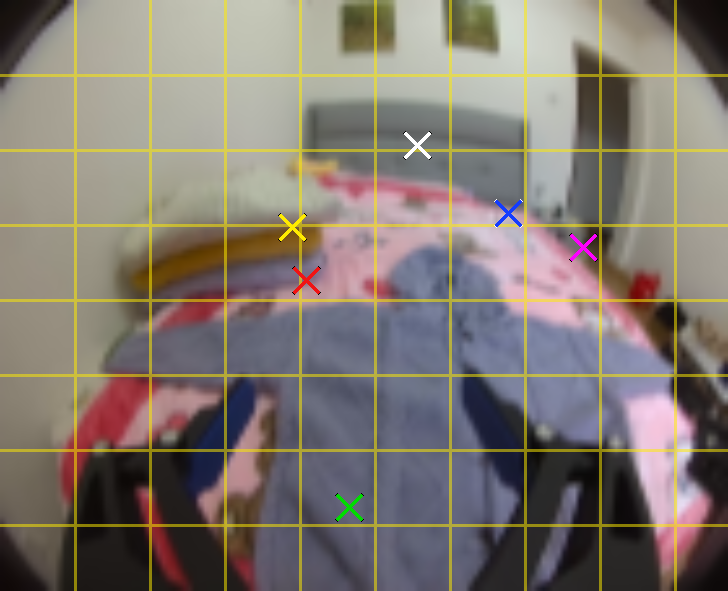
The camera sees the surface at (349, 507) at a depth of 23.5 cm.
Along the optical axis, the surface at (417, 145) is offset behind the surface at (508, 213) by 23.3 cm.
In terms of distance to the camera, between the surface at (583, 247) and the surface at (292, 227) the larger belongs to the surface at (583, 247).
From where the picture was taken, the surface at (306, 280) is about 65.1 cm away.
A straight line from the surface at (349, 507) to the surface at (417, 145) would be 190.5 cm long.
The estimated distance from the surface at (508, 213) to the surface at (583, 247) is 101.8 cm.
